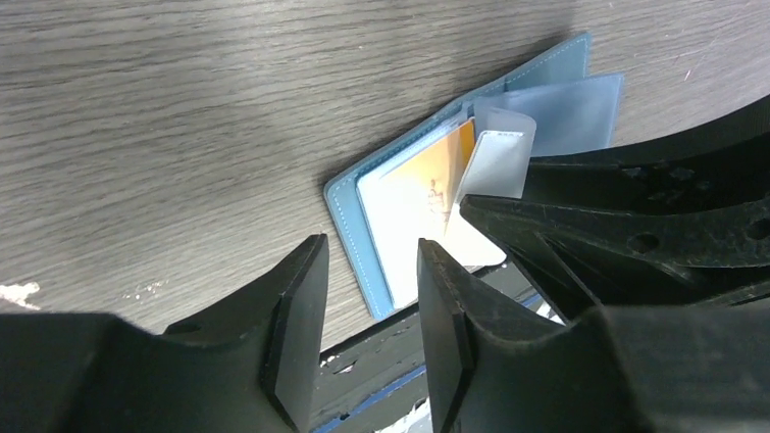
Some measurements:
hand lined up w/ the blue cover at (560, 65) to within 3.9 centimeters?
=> no
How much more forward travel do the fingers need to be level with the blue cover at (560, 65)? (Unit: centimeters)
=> 10.6 centimeters
